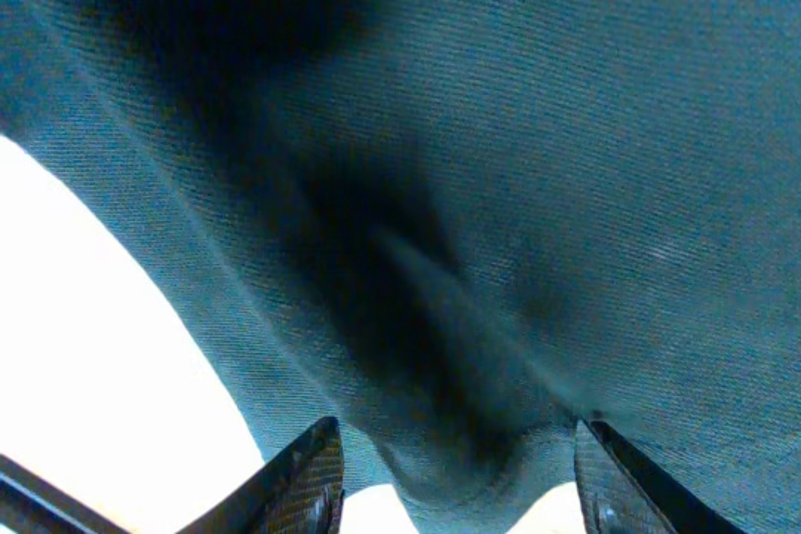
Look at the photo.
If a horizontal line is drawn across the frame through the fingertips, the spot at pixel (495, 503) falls below it.
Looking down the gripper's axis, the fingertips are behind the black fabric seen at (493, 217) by 2.0 centimetres.
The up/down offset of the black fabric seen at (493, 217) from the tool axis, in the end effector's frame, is 4.0 centimetres up.
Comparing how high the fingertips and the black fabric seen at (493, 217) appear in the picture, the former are lower.
